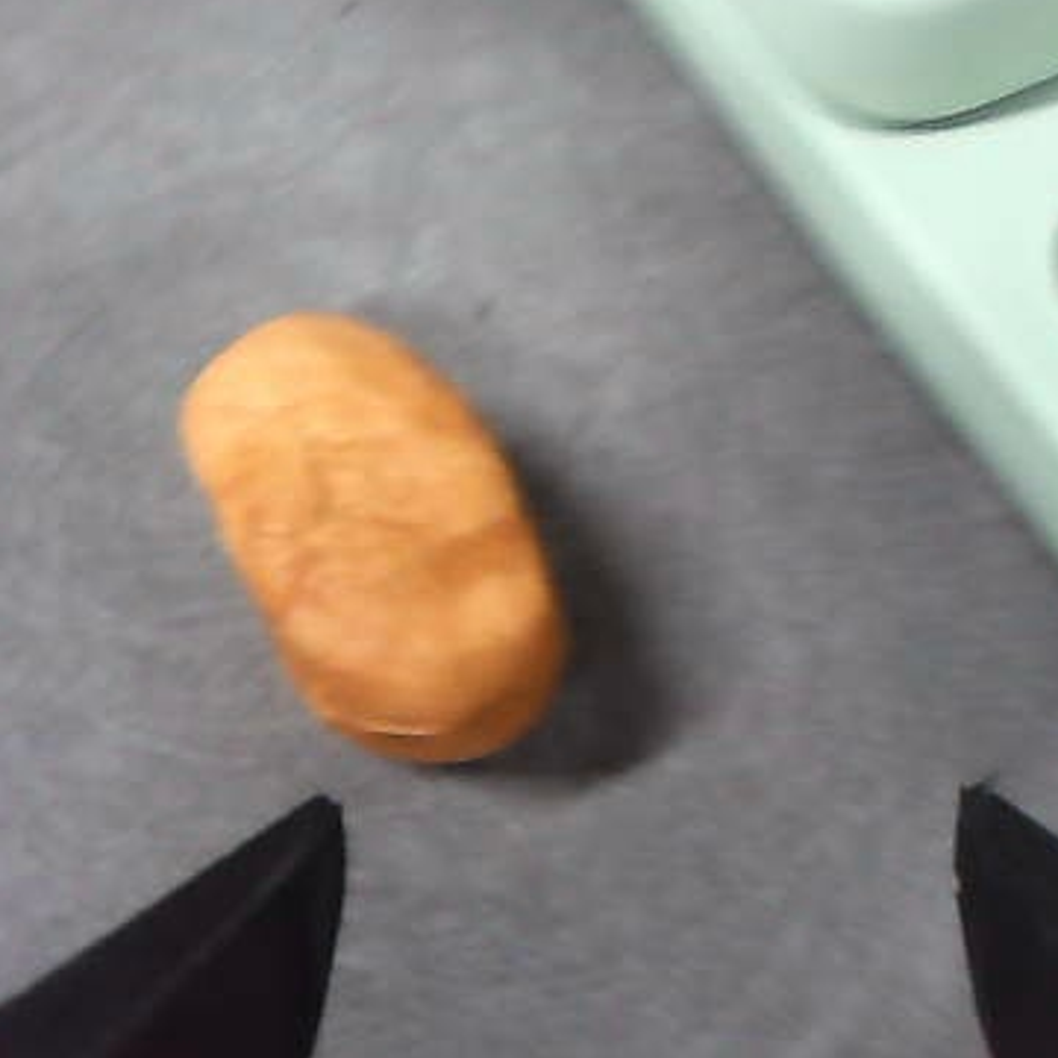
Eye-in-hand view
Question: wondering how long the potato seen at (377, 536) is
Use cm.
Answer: approximately 8.9 cm

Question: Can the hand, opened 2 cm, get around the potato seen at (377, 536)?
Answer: nope

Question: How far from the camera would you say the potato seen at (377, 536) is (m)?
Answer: approximately 0.223 m

